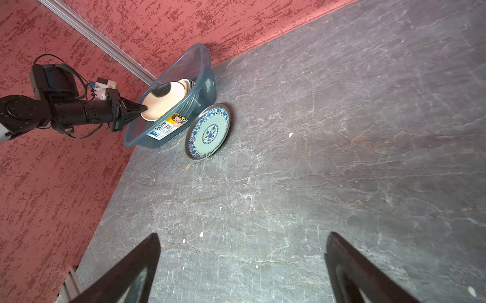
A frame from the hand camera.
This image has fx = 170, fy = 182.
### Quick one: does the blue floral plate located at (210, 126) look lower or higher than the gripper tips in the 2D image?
higher

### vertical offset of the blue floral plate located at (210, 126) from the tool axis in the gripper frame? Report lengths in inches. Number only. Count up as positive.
-2.7

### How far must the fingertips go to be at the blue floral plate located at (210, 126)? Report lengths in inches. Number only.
14.8

